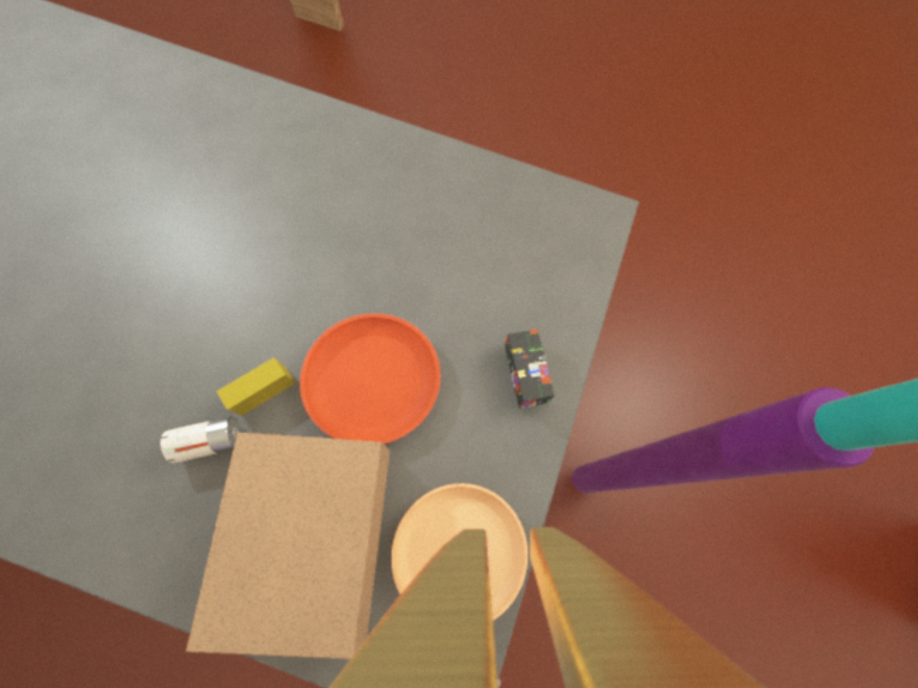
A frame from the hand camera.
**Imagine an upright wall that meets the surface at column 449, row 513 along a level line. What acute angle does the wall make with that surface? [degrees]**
90 deg.

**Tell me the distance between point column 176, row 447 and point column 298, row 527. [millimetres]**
154 millimeters.

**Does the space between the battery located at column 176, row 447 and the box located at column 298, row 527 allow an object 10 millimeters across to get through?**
Yes.

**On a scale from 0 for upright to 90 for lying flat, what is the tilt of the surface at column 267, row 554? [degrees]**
90 deg.

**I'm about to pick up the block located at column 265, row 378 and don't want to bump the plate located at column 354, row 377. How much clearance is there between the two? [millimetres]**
11 millimeters.

